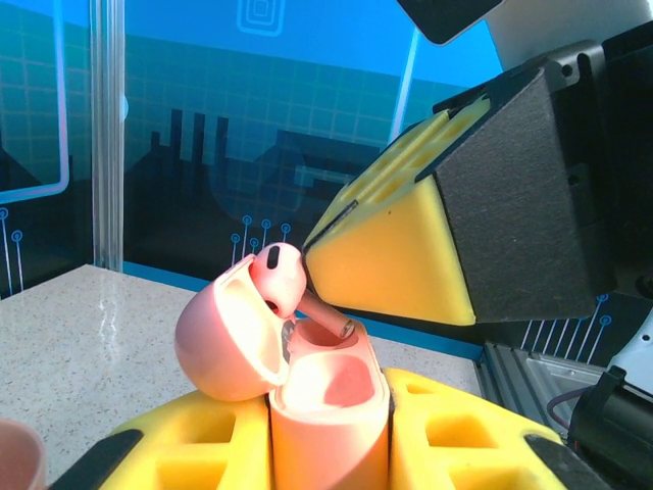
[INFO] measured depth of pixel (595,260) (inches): 3.8
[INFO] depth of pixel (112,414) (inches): 16.2
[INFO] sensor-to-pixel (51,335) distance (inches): 20.5
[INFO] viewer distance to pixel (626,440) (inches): 12.9
